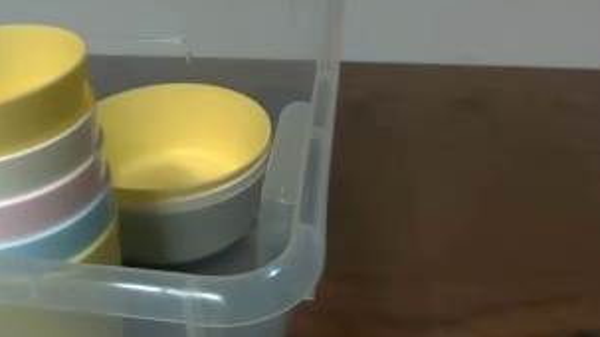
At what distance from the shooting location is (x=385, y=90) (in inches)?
22.25

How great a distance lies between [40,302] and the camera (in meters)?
0.163

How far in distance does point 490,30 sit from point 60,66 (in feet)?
1.468

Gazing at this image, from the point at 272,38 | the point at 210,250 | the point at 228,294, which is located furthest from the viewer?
the point at 272,38

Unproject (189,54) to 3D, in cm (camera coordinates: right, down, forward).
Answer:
(-7.1, -7.3, 40.3)

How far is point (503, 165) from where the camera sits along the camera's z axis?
0.462 m

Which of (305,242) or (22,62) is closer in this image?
(305,242)

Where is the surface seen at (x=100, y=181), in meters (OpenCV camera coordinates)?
(-0.073, 0.005, 0.230)

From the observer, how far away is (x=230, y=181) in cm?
32.6

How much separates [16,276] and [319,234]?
0.082 m

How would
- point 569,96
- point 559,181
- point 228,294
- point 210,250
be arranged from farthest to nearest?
point 569,96, point 559,181, point 210,250, point 228,294

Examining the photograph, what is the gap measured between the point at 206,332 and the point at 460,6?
18.64 inches

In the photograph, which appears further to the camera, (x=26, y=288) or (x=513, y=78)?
(x=513, y=78)

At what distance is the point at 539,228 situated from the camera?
401 mm

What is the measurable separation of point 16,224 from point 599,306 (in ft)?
0.947

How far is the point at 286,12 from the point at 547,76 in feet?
0.999

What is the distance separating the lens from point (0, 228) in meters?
0.203

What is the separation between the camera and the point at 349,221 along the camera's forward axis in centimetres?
40.7

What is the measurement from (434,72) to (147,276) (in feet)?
1.565

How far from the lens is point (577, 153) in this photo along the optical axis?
47.6 centimetres

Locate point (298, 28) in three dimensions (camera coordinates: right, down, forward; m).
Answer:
(-0.002, -0.085, 0.388)

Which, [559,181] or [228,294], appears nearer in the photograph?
[228,294]

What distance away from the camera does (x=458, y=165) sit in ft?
1.516
